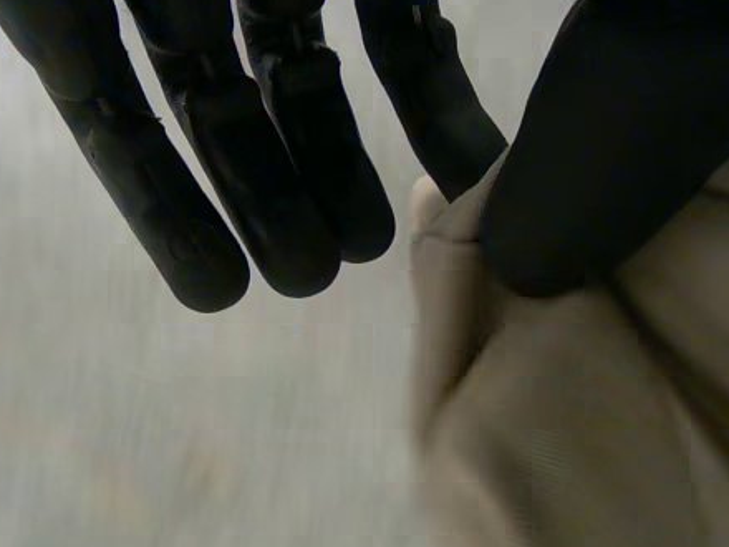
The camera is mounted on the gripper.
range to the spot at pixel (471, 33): 59.9 cm
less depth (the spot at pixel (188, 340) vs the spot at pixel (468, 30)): The spot at pixel (188, 340)
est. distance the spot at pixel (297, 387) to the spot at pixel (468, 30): 35.6 cm
